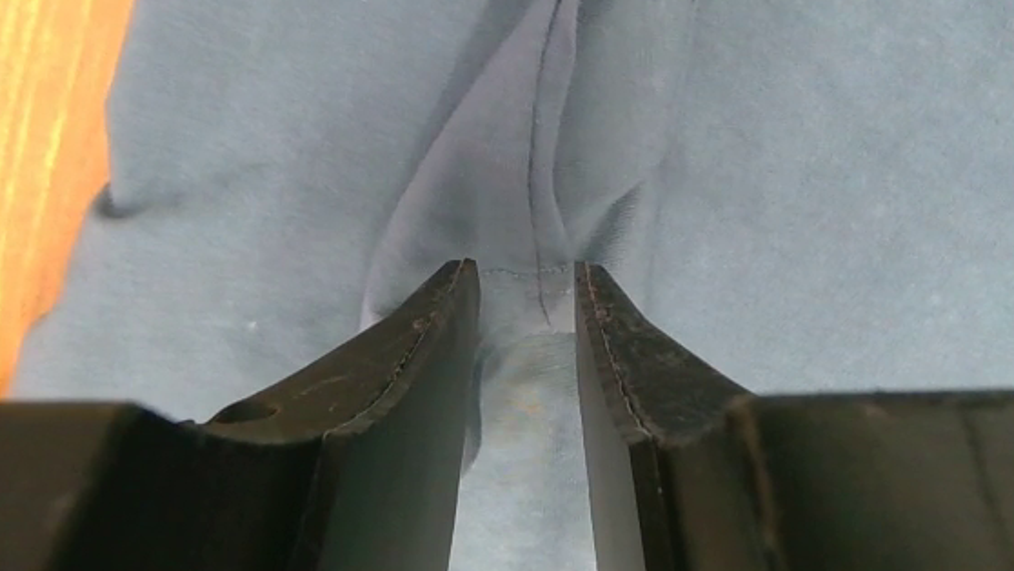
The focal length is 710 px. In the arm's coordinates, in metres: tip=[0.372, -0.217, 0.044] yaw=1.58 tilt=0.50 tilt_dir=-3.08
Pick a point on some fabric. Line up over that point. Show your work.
Fabric: pixel (751, 31)
Where the gripper would land: (528, 246)
Error right in the picture ~ 0.048 m
Error up in the picture ~ 0.047 m
Picture right, in the arm's axes = (cos(yaw), sin(yaw)) = (cos(1.58), sin(1.58)) = (-0.009, 1.000)
Picture up, in the arm's axes = (-sin(yaw), cos(yaw)) = (-1.000, -0.009)
Move = error right * picture right + error up * picture up = 0.048 * (-0.009, 1.000) + 0.047 * (-1.000, -0.009) = (-0.047, 0.048) m
New position = tip + move = (0.372, -0.217) + (-0.047, 0.048) = (0.325, -0.169) m
Distance to move = sqrt((-0.047)**2 + 0.048**2) = 0.067 m
Lined up to begin with (within 0.02 m)? 0.067 >= 0.02, so no
